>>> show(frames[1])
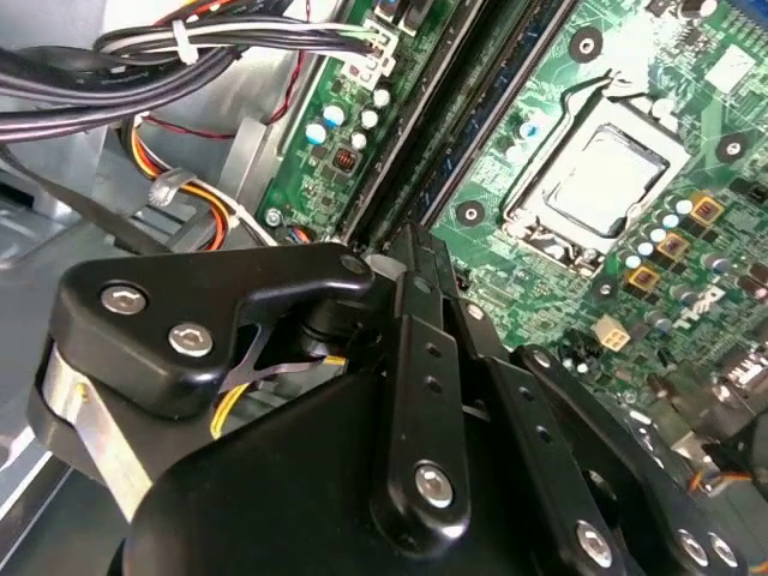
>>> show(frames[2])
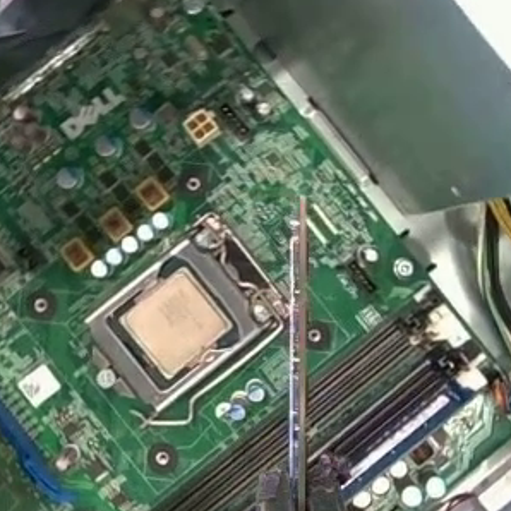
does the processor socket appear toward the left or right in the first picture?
Right.

